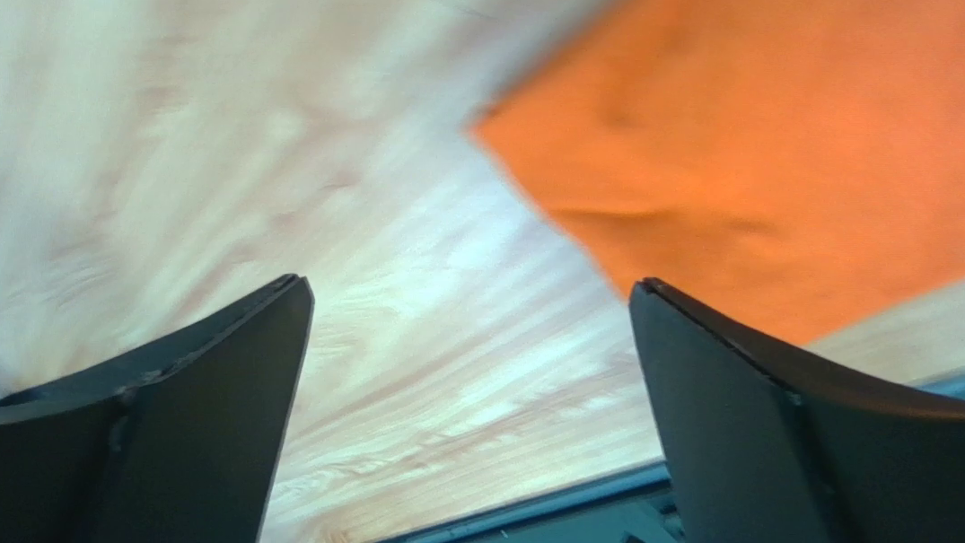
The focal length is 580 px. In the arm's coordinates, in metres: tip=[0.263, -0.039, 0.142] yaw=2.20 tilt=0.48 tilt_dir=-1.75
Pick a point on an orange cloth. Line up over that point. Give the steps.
Orange cloth: pixel (777, 137)
Where the gripper would land: (573, 110)
Gap right in the image ≈ 0.084 m
Gap up in the image ≈ -0.002 m
Image right, in the arm's axes = (cos(yaw), sin(yaw)) = (cos(2.20), sin(2.20)) = (-0.589, 0.808)
Image up, in the arm's axes = (-sin(yaw), cos(yaw)) = (-0.808, -0.589)
Move = gap right * image right + gap up * image up = 0.084 * (-0.589, 0.808) + (-0.002) * (-0.808, -0.589) = (-0.048, 0.069) m
Target = tip + move = (0.263, -0.039) + (-0.048, 0.069) = (0.215, 0.030) m
Length of the move = sqrt((-0.048)^2 + 0.069^2) = 0.084 m
Lined up already (within 0.02 m)? 0.084 >= 0.02, so no
